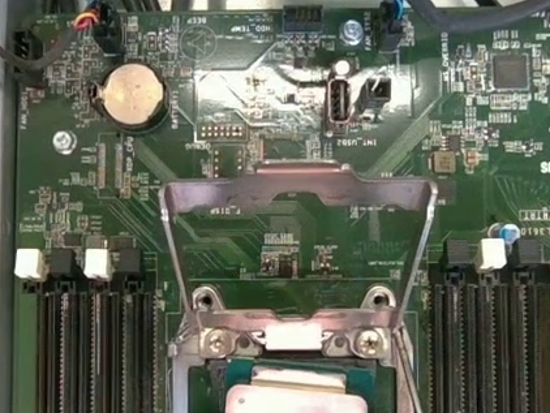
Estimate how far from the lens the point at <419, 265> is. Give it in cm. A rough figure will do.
Maybe 16cm.
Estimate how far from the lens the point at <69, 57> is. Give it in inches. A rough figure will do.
It's roughly 7in from the lens.
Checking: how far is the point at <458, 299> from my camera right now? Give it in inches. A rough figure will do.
It's roughly 6in from the lens.
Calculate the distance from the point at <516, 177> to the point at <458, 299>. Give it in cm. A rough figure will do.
It's about 4cm.
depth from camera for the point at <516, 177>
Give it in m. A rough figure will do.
Around 0.17m.
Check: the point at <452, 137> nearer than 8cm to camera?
no
